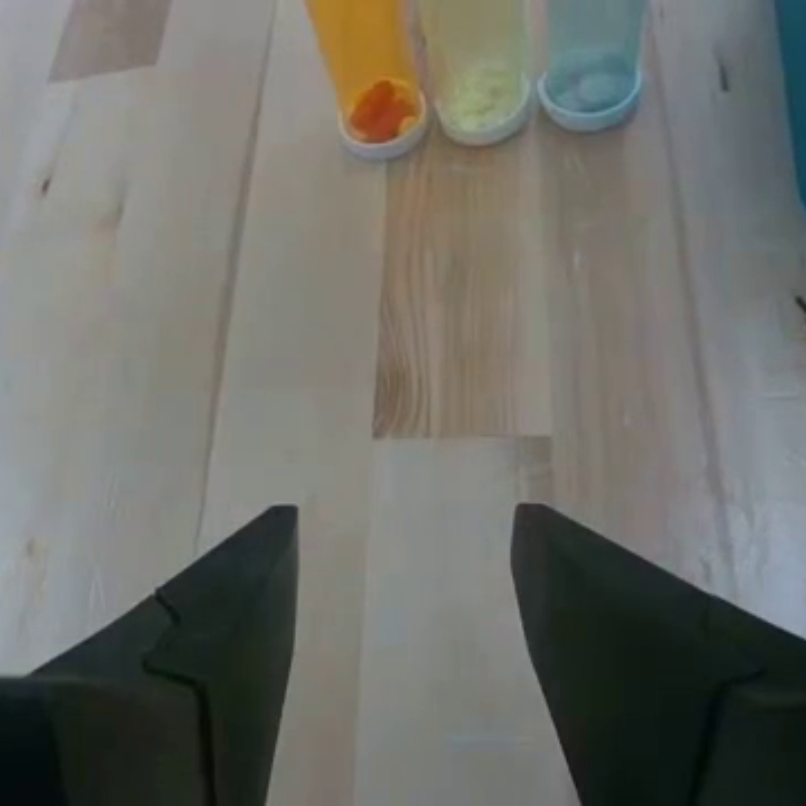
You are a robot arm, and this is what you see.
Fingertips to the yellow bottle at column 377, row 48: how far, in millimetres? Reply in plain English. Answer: It's 139 millimetres.
